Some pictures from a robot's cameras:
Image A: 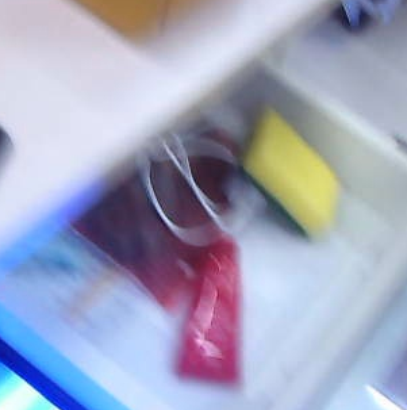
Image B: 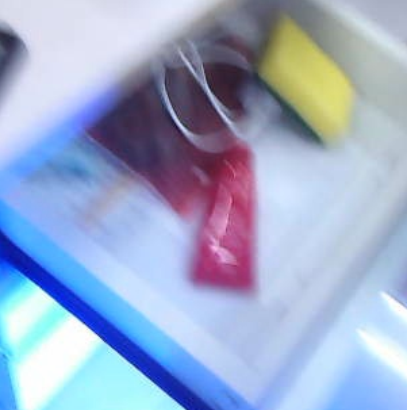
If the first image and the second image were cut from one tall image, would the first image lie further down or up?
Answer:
Up.
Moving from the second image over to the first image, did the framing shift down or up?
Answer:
Up.
